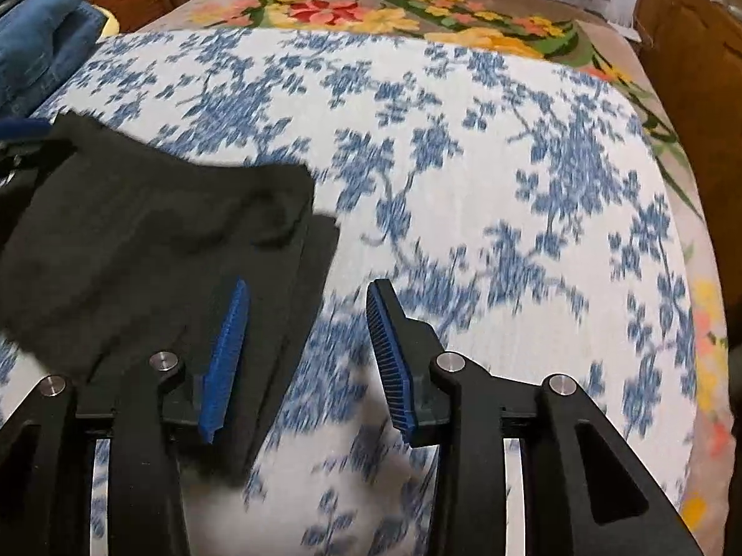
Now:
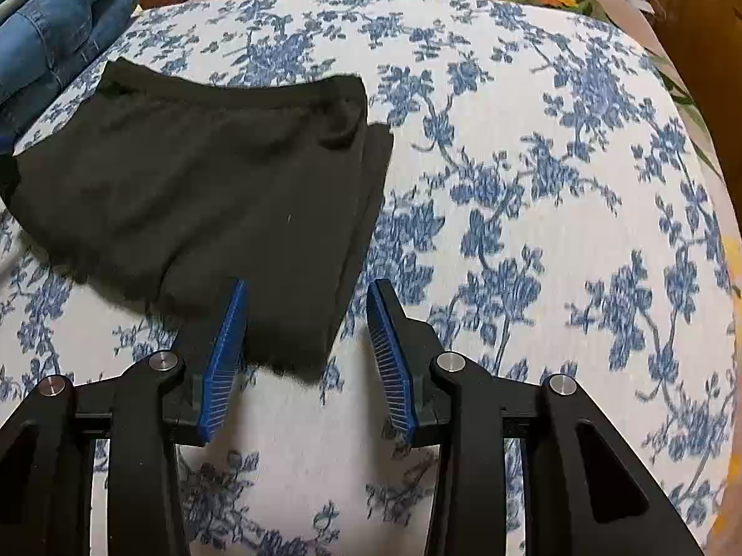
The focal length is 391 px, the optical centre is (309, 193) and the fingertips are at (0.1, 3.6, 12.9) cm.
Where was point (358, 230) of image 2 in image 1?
[289, 339]
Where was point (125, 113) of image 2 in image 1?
[67, 176]
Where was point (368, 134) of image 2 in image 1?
[311, 227]
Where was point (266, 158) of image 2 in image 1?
[200, 250]
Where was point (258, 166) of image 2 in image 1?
[193, 258]
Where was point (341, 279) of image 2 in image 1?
[267, 394]
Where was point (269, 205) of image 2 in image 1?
[196, 307]
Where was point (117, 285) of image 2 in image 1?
[54, 367]
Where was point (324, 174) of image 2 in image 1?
[256, 276]
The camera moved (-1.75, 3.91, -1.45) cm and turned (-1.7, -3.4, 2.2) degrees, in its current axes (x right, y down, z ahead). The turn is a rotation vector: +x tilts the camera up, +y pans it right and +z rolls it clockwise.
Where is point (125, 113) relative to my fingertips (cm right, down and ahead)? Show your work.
Same point in image 1: (67, 176)
Lens distortion: too large to triangulate
Depth by eye ~ 22.1 cm
Right of the camera ~ -11.5 cm
Down from the camera ~ -5.1 cm
Offset = (right, down, depth) - fingertips = (-11.5, -5.1, 22.1) - (0.1, 3.6, 12.9) = (-11.6, -8.7, 9.2) cm
Between the fingers? no
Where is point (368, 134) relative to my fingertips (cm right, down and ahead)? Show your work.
Same point in image 1: (311, 227)
Lens distortion: small
Corrected for the turn = (311, 227) rotated by (1.7, 3.4, -2.2) degrees = (335, 215)
Disparity in y = 215 - 134 = 81 px
Pixels from centre = 215 - 193 = 22 px
Depth = (focal length * move down - pixels from centre * move ahead) / disparity = (391 * 3.91 - 22 * (-1.45)) / 81 = (1528.81 - (-31.9)) / 81 = 1560.71 / 81 = 19.3 cm
Right of the camera = (x - centre x) * depth / focal length = (368 - 309) * 19.3 / 391 = 2.9 cm
Down from the camera = (y - centre y) * depth / focal length = (134 - 193) * 19.3 / 391 = -2.9 cm
Offset = (right, down, depth) - fingertips = (2.9, -2.9, 19.3) - (0.1, 3.6, 12.9) = (2.8, -6.5, 6.4) cm
Between the fingers? no
